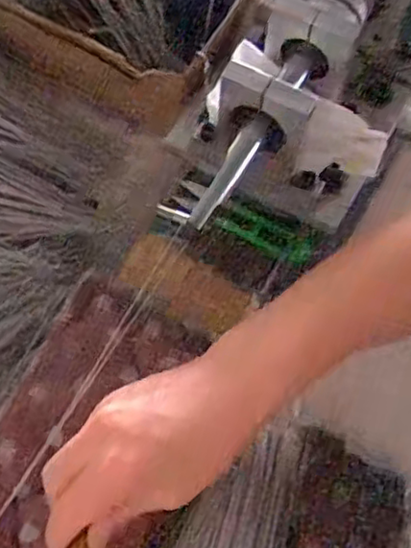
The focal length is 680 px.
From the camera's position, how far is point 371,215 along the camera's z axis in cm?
58.8

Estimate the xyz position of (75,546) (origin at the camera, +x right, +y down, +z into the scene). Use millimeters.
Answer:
(-67, 139, 352)

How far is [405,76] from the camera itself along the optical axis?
52.7 centimetres

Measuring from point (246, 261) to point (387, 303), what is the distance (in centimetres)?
14.8

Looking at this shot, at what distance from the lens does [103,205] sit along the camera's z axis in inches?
21.88

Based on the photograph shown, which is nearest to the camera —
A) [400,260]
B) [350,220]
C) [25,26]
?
[400,260]

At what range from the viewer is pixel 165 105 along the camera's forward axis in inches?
21.76

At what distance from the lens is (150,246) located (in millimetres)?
505

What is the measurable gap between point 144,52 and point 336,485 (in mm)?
403

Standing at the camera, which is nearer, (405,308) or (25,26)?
(405,308)

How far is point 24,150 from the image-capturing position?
0.528m

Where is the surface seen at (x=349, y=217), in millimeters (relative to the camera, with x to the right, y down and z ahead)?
(105, -42, 496)

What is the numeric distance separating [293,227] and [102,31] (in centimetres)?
27.2

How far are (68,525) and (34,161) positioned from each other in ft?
0.964

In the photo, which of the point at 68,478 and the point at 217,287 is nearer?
the point at 68,478

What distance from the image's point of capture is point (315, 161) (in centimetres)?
49.1

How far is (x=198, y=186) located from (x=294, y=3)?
160 millimetres

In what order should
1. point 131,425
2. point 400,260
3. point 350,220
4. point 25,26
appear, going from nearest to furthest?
point 131,425 → point 400,260 → point 350,220 → point 25,26

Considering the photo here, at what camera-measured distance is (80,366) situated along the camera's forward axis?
45.7cm

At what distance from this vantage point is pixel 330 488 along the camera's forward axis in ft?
1.491

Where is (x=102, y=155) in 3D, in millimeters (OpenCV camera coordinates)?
(-87, -100, 565)

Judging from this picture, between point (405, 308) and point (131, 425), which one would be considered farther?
point (405, 308)
